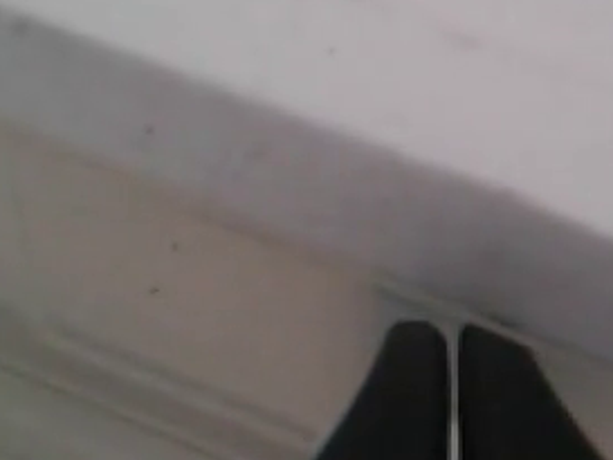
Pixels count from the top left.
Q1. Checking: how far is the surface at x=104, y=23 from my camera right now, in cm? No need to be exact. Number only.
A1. 11

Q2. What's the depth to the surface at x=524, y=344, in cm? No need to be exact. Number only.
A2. 11

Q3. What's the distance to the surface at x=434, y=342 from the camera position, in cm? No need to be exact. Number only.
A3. 11

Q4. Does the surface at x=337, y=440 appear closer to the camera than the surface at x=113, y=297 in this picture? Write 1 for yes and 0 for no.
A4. 1

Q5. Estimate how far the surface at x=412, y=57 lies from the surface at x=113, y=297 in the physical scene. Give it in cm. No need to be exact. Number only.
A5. 7

